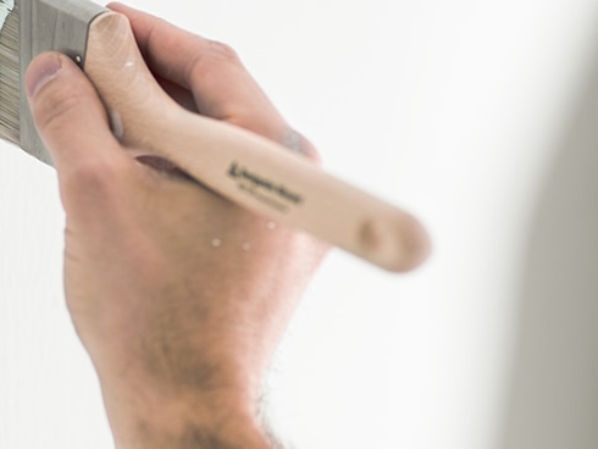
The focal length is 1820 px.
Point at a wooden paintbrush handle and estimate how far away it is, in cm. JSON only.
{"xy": [244, 159], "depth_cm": 54.9}
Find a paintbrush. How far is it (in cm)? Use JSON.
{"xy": [134, 99], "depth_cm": 61.2}
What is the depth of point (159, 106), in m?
0.603
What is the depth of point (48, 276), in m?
0.745
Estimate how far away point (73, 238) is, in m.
0.604
